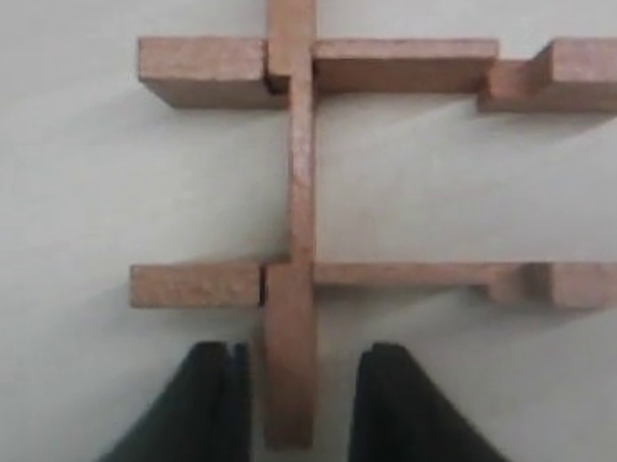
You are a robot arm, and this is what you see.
Q1. Compare the puzzle at (299, 167) with the surface at (392, 27): which one is closer to the camera?
a. the puzzle at (299, 167) b. the surface at (392, 27)
A1. a

Q2. please estimate depth for the surface at (303, 320)
a. 7 centimetres b. 20 centimetres c. 34 centimetres d. 11 centimetres
A2. d

Q3. How far away does the surface at (408, 4) sit from the point where this was shot?
a. 28 centimetres b. 7 centimetres c. 14 centimetres
A3. c

Q4. Along the viewing direction, how far away is the surface at (379, 258)?
a. 24 centimetres b. 41 centimetres c. 8 centimetres d. 14 centimetres
A4. d

Q5. So how far away from us is the surface at (29, 318) in this picture?
a. 7 centimetres b. 14 centimetres
A5. b

Q6. Give me the depth of the surface at (532, 80).
a. 31 centimetres b. 13 centimetres c. 48 centimetres d. 20 centimetres
A6. b

Q7. Camera-to-surface at (212, 166) range?
a. 21 centimetres b. 10 centimetres c. 14 centimetres
A7. c

